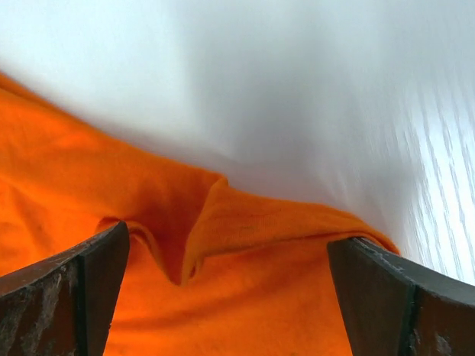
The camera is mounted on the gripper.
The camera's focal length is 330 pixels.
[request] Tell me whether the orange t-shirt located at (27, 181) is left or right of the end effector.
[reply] left
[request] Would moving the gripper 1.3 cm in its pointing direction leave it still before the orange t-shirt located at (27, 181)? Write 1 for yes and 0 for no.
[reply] 1
